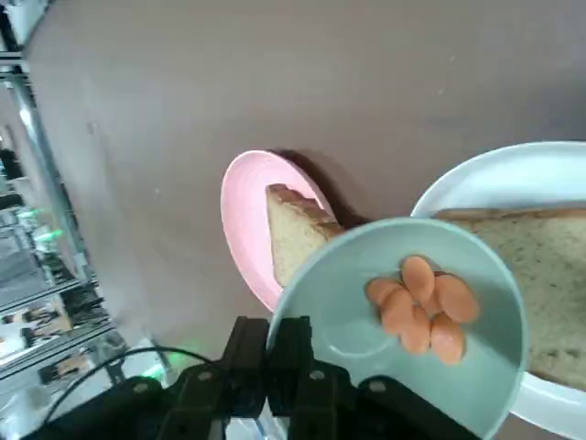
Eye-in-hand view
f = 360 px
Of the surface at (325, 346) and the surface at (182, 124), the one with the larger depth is the surface at (182, 124).
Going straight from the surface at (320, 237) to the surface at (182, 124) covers 13 inches.
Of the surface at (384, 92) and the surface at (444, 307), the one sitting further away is the surface at (384, 92).
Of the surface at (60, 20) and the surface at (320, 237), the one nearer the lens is the surface at (320, 237).
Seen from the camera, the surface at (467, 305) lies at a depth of 7 inches.
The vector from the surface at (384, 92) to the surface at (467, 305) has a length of 7 inches.
